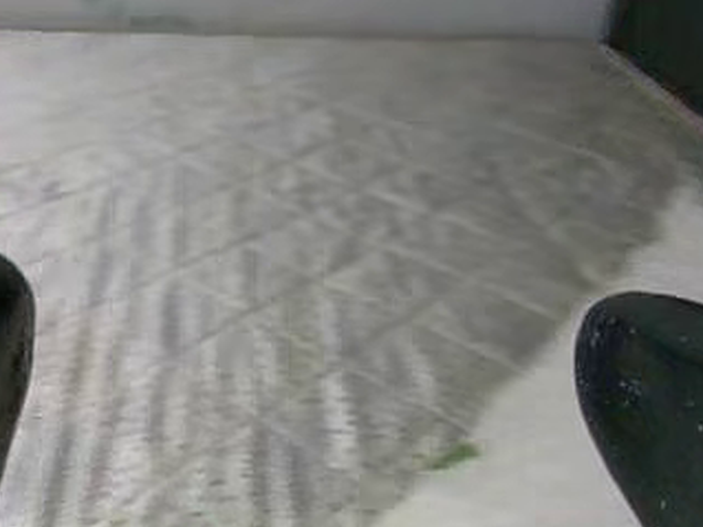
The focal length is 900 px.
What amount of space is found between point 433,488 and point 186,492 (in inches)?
7.57

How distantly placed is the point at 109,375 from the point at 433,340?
0.858 ft

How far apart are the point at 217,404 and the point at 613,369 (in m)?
0.572

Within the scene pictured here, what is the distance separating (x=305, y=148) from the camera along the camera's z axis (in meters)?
1.037

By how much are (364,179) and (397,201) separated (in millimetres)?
58

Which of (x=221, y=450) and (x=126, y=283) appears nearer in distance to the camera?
(x=221, y=450)

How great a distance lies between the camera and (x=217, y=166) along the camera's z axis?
38.52 inches

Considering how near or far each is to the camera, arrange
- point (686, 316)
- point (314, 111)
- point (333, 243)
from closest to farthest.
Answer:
point (686, 316)
point (333, 243)
point (314, 111)

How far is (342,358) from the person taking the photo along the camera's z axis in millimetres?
711

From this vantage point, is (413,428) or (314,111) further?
(314,111)

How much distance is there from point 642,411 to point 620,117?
45.46 inches

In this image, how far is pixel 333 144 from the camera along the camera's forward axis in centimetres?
105.5

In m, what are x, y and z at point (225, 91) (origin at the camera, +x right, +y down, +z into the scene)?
(-0.166, -0.224, 1.167)

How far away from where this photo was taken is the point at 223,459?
1.980 feet

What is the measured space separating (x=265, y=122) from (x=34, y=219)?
33.9cm

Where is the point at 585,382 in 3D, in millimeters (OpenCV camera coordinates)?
(26, 14, 106)

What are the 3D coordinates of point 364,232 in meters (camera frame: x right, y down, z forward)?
(0.011, -0.030, 0.883)

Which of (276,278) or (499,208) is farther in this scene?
(499,208)

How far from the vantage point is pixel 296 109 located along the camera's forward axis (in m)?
1.140

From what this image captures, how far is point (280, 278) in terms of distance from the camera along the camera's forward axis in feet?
2.624

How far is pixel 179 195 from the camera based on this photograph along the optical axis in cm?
91.6

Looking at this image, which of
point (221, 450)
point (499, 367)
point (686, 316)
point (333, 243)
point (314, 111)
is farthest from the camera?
point (314, 111)

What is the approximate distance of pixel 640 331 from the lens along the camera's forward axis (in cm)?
9.3
